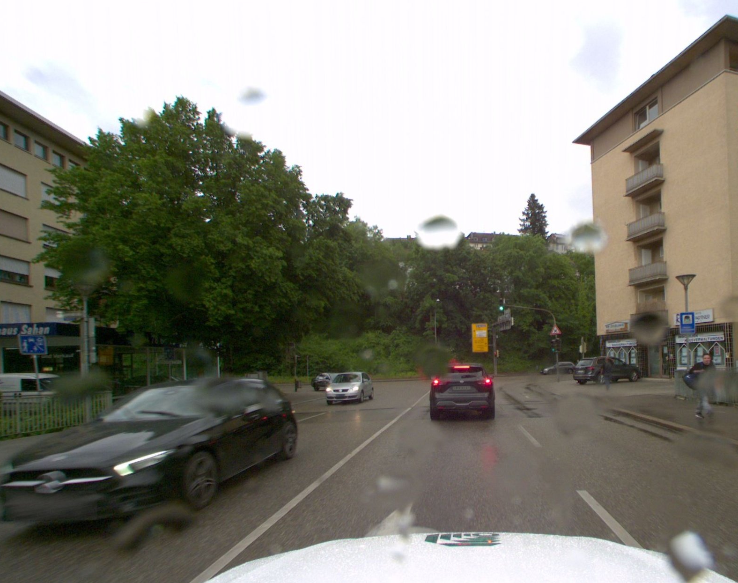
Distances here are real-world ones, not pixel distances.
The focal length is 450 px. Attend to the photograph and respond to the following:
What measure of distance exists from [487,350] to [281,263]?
37.1 m

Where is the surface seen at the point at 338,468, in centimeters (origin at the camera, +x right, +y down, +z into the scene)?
(-45, 259, 667)

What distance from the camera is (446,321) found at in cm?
6431

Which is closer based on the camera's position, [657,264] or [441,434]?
[441,434]

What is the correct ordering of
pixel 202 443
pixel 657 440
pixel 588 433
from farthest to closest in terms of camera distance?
pixel 588 433
pixel 657 440
pixel 202 443

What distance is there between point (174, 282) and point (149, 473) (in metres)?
21.6

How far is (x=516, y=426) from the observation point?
1020 cm

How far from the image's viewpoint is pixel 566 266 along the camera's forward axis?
65.9 m

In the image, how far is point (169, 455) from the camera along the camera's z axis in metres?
5.31

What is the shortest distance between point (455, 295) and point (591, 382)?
39076mm

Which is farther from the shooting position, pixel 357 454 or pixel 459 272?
pixel 459 272

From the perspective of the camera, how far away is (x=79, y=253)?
889 inches

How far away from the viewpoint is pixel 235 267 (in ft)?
76.2

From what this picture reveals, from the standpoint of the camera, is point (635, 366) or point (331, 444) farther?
point (635, 366)

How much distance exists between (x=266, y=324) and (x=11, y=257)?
18845 millimetres

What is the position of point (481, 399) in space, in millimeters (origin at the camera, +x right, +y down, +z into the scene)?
(2902, 2732, 11221)

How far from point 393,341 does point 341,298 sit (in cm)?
3696

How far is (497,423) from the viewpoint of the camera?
433 inches

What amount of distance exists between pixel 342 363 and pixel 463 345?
17700 mm

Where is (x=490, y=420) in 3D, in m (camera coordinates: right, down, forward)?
(3.22, 3.37, 11.47)

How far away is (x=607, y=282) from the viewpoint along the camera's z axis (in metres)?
29.7

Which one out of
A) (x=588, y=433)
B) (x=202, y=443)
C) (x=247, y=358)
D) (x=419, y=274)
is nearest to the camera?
(x=202, y=443)

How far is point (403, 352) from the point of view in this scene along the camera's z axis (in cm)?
6081
